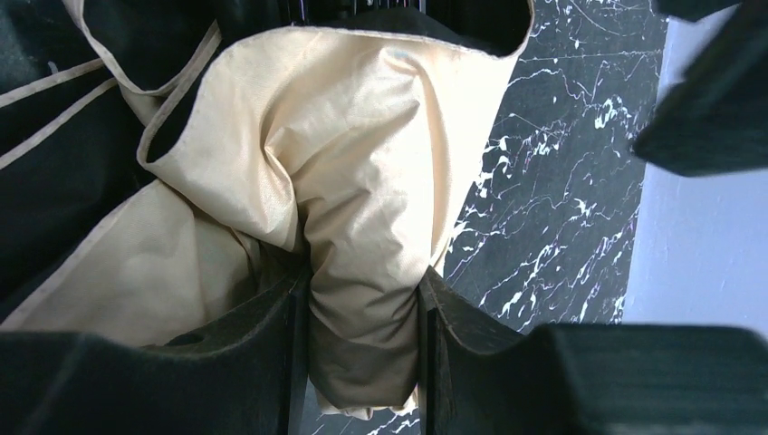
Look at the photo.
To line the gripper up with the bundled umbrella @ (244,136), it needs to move 2.6cm to the left.
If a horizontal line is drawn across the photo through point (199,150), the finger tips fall below it.
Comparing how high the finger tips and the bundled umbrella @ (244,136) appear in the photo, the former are lower.
